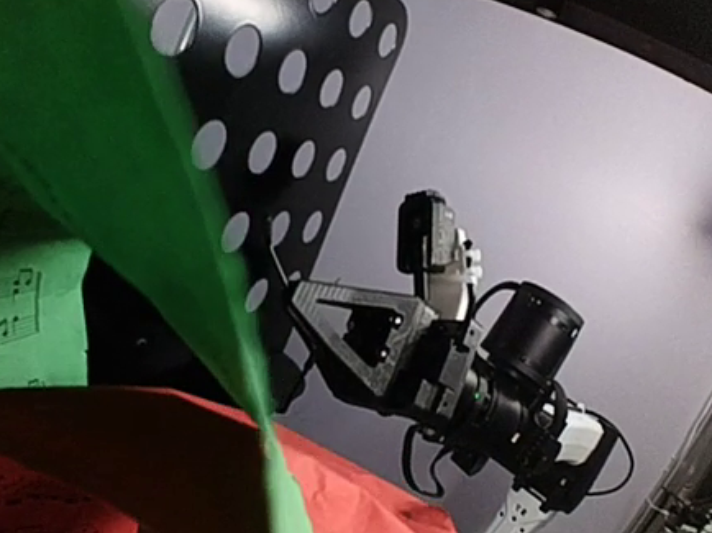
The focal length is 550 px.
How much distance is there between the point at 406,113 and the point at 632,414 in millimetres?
569

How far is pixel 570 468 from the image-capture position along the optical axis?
58.8 cm

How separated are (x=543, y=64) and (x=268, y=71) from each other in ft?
2.069

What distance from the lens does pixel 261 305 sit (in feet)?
1.068

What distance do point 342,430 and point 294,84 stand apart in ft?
2.343

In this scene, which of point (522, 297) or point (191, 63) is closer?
point (191, 63)

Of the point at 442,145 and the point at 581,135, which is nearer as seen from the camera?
the point at 581,135

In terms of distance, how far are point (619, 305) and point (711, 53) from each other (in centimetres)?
308.8

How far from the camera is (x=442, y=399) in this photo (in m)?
0.299

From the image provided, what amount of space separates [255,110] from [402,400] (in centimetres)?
17.3

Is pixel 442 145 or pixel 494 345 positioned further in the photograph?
pixel 442 145

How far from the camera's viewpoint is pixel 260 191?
28.2 cm

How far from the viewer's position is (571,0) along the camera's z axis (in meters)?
3.173

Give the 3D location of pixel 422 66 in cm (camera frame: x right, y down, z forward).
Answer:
(10.3, -30.7, 80.6)

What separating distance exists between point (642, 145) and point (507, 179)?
20.9 cm

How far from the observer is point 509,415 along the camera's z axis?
36.6 centimetres

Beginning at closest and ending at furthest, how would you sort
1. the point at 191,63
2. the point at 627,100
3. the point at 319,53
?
1. the point at 191,63
2. the point at 319,53
3. the point at 627,100

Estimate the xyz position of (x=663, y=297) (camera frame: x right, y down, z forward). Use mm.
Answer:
(446, 41, 716)

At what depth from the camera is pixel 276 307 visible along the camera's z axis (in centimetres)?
33.9

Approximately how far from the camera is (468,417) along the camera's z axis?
1.133 ft

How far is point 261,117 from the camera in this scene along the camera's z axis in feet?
0.837

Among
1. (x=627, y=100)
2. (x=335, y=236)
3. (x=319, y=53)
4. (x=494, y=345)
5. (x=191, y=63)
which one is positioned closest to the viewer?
(x=191, y=63)

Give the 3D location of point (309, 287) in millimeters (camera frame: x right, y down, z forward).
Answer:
(-25, 12, 299)
